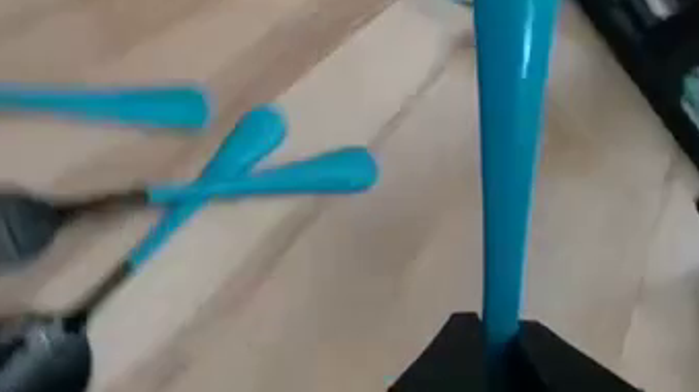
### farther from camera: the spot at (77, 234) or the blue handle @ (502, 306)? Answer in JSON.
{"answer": "spot at (77, 234)"}

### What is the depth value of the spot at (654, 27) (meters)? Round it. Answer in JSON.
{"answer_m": 0.53}

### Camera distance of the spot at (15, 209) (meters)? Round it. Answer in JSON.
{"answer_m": 0.21}

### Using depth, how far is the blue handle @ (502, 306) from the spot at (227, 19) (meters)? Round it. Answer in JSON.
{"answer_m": 0.23}

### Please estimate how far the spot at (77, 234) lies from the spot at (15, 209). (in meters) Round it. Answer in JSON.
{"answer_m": 0.02}

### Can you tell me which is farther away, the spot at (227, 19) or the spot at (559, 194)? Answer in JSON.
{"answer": "spot at (559, 194)"}

